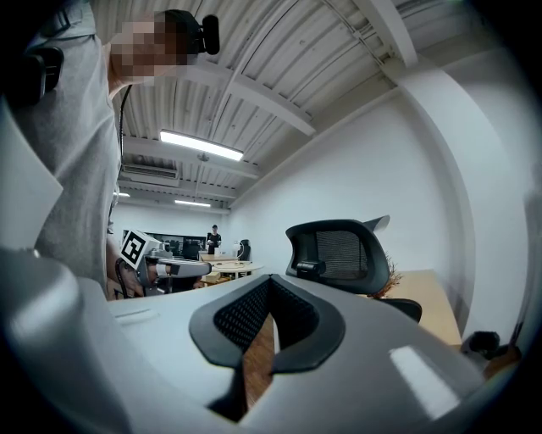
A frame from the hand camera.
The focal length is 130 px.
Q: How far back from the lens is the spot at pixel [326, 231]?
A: Roughly 313 mm from the viewpoint.
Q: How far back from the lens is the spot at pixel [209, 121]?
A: Roughly 1670 mm from the viewpoint.
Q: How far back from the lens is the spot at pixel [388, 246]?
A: Roughly 943 mm from the viewpoint.
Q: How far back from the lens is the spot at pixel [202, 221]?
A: Roughly 4149 mm from the viewpoint.
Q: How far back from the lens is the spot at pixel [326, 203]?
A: Roughly 1599 mm from the viewpoint.
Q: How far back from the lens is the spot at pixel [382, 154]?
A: Roughly 1028 mm from the viewpoint.
